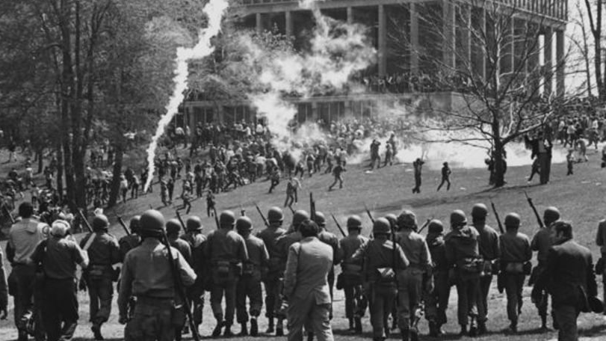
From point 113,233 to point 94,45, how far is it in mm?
9308

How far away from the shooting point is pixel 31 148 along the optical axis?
165 ft

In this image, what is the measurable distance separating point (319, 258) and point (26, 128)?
34614 mm

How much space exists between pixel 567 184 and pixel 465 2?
36.7 ft

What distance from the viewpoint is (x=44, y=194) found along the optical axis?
147ft

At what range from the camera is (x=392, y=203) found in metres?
37.4

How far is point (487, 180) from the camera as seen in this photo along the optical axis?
134 feet

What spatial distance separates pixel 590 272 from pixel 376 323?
122 inches

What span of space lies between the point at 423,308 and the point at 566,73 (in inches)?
1038

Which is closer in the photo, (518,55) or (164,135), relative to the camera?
(164,135)

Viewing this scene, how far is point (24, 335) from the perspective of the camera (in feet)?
54.0

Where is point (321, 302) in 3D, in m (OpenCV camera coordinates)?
(0.22, 1.52, 13.64)

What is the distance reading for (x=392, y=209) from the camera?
35.8 meters

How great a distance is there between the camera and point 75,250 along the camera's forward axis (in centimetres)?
1529

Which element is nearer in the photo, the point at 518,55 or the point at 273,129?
the point at 273,129

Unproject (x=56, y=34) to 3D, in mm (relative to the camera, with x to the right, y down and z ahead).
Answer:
(-9539, -5245, 46018)

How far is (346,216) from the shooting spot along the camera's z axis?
35316 mm

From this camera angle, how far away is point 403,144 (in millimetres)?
49686

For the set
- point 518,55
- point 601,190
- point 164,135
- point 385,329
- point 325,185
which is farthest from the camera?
point 518,55

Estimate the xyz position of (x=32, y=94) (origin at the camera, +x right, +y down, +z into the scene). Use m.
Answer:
(-10.46, -2.93, 45.98)

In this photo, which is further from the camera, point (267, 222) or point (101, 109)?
point (101, 109)

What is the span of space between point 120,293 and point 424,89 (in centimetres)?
4686

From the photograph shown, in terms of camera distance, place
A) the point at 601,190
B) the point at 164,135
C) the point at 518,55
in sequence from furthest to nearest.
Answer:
the point at 518,55
the point at 164,135
the point at 601,190
